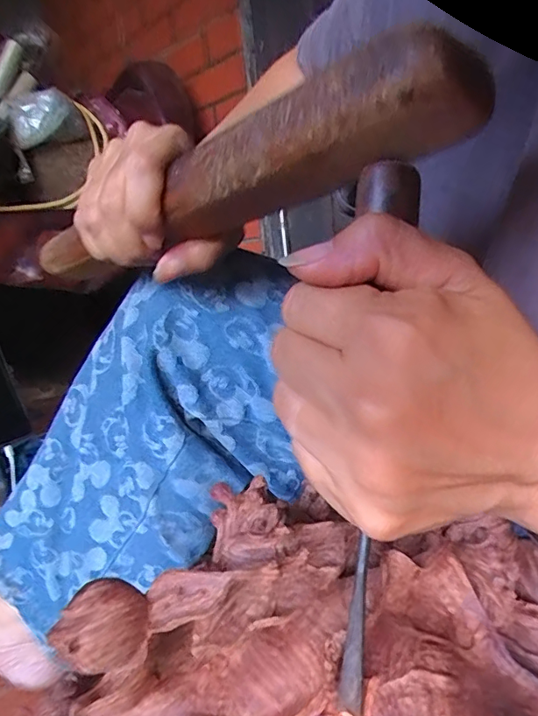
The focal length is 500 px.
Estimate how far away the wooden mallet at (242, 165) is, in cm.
24.2
